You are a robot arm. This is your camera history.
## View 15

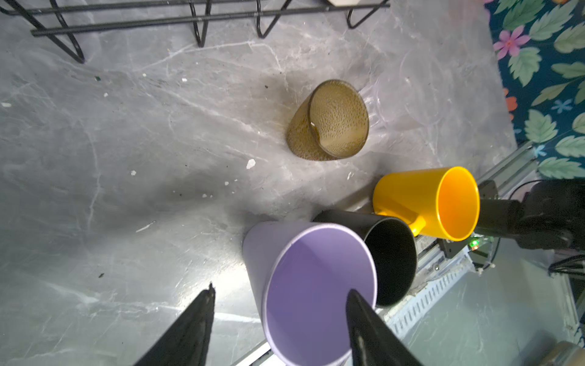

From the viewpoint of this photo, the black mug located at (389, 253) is 234 millimeters away.
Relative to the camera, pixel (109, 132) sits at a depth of 197 millimeters.
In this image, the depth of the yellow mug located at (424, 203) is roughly 232 millimeters.
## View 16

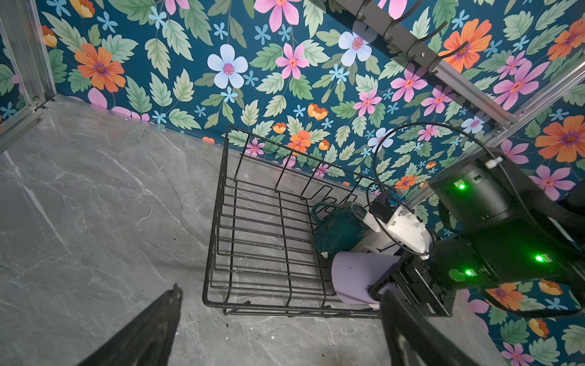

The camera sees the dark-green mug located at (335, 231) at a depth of 407 millimeters.
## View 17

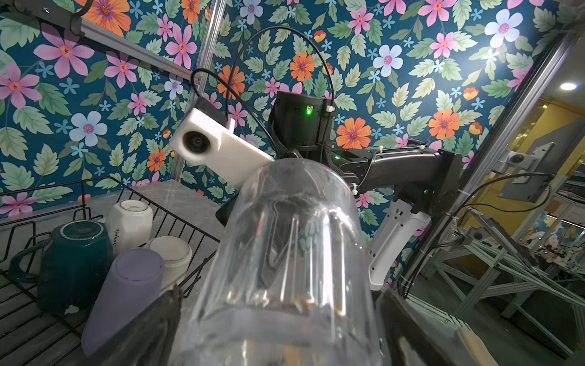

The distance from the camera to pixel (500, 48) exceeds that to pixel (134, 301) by 336 millimeters.
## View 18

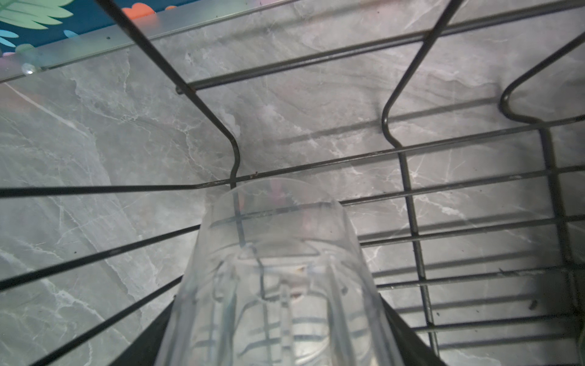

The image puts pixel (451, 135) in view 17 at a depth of 664 millimeters.
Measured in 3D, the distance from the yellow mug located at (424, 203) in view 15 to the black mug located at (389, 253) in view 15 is 67 millimeters.
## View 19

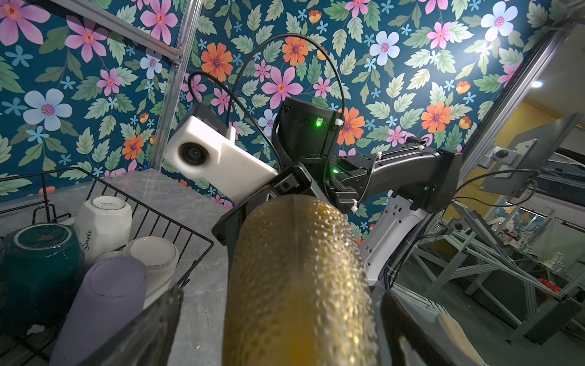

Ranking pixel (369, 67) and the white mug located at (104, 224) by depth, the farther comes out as pixel (369, 67).
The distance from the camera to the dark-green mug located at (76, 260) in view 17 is 286 millimeters.
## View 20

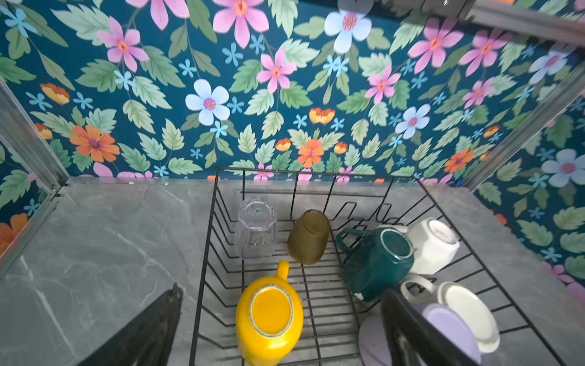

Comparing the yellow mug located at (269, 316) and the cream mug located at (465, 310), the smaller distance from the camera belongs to the yellow mug.
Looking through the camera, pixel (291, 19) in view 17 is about 709 millimeters away.
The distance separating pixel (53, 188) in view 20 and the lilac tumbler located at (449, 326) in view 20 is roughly 757 millimeters.
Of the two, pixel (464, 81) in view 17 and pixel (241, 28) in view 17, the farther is pixel (241, 28) in view 17.
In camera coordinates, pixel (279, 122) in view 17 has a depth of 242 millimeters.
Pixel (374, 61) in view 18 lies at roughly 150 millimeters from the camera.
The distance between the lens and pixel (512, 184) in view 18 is 140 millimeters.
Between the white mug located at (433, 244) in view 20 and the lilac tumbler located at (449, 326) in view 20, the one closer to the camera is the lilac tumbler.
